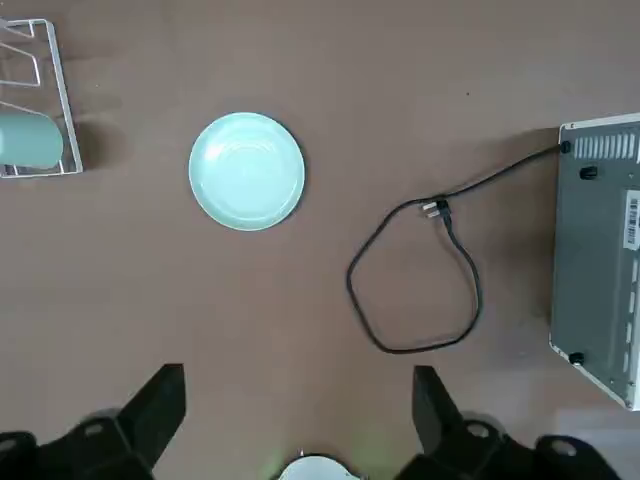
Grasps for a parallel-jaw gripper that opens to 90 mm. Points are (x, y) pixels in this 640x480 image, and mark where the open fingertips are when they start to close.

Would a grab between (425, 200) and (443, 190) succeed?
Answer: No

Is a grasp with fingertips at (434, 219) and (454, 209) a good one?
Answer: Yes

